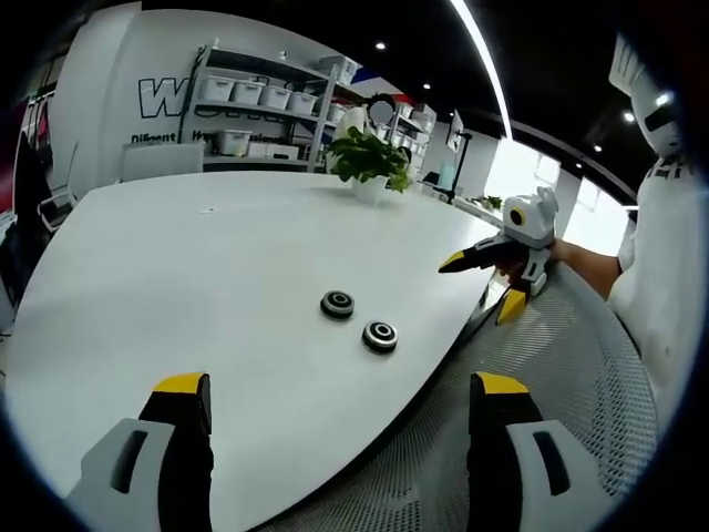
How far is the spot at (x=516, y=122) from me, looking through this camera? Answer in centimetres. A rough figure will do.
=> 315
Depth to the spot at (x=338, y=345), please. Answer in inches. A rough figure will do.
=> 10
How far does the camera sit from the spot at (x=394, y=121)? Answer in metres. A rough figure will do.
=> 3.23
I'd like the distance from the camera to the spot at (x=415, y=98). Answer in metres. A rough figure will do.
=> 3.84
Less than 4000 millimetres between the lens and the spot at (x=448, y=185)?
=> Yes
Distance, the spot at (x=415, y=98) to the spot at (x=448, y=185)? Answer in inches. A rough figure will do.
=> 134
